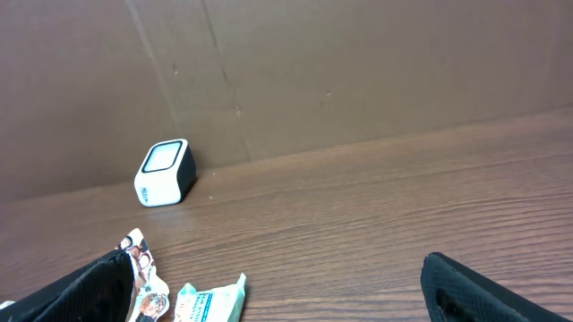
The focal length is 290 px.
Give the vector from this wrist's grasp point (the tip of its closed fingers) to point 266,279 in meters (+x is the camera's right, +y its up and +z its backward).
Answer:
(-0.020, -0.104, -0.241)

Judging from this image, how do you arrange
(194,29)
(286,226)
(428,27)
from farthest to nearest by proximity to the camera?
(194,29) > (428,27) > (286,226)

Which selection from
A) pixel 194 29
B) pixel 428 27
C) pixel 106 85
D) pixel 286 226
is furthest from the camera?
pixel 106 85

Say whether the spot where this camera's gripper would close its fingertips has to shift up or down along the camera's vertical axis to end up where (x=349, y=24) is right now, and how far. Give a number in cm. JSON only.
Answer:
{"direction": "up", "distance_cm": 27.7}

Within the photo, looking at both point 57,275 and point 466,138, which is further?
point 466,138

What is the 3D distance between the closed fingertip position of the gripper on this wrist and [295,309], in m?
0.23

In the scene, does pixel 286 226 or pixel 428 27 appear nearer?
pixel 286 226

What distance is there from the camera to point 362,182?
475 millimetres

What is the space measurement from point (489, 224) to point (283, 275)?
0.803 ft

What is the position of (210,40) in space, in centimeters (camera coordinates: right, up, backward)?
(-14.0, 22.8, -55.4)

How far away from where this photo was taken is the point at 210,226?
0.46 metres

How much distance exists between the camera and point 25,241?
552mm

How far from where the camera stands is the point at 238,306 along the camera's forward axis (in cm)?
29.3

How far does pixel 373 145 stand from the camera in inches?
23.08

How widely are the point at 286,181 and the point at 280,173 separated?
0.118ft

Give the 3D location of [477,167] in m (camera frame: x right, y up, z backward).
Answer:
(0.295, -0.012, -0.439)

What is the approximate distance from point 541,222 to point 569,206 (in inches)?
1.81

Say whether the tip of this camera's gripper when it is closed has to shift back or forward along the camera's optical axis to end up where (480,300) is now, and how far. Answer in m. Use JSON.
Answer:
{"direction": "back", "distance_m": 0.027}

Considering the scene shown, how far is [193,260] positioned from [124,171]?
0.43 m

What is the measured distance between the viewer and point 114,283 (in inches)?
3.33

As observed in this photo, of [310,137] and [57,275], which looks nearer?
[57,275]

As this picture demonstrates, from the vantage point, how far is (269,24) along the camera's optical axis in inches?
20.94

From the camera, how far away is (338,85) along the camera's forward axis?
568 mm

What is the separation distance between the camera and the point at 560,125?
49.5 cm

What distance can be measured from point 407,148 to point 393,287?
31.8 cm

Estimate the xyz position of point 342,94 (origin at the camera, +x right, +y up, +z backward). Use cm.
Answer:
(11.6, 13.0, -57.6)

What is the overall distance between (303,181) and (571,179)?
36.6 cm
